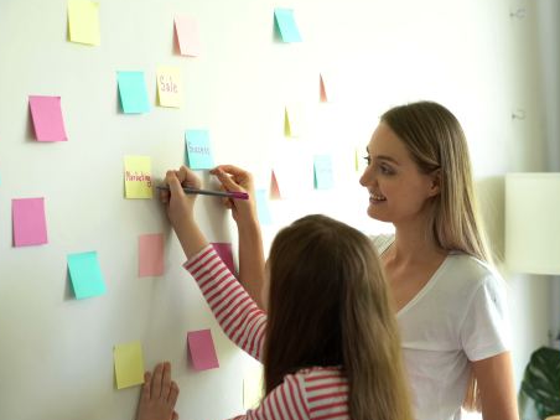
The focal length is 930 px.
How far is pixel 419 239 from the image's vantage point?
2.01 m

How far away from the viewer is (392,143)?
77.8 inches

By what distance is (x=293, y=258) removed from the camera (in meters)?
1.54

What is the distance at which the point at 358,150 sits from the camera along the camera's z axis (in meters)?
2.46

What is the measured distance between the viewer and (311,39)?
230 centimetres

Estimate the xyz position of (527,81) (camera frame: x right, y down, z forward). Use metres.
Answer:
(0.87, -0.46, 3.29)

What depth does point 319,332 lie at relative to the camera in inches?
60.0

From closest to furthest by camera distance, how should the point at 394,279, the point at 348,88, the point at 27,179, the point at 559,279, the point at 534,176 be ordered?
1. the point at 27,179
2. the point at 394,279
3. the point at 348,88
4. the point at 534,176
5. the point at 559,279

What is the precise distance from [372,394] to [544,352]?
6.14 ft

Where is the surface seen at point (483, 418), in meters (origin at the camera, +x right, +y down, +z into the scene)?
(0.42, 0.43, 1.93)

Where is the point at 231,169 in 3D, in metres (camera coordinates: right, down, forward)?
(-0.11, -0.09, 2.03)

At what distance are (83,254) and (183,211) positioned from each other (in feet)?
0.76

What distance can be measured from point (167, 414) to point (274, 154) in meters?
0.66

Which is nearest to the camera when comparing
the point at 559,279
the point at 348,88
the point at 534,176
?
the point at 348,88

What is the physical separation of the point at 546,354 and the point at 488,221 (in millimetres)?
534

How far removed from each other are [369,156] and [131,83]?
546 mm

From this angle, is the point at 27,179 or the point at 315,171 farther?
the point at 315,171

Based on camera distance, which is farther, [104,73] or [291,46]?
[291,46]

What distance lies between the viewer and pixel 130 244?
187cm

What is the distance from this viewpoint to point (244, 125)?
2109mm

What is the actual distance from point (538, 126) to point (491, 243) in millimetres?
558

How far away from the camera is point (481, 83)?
300 cm

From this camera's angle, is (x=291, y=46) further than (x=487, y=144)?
No
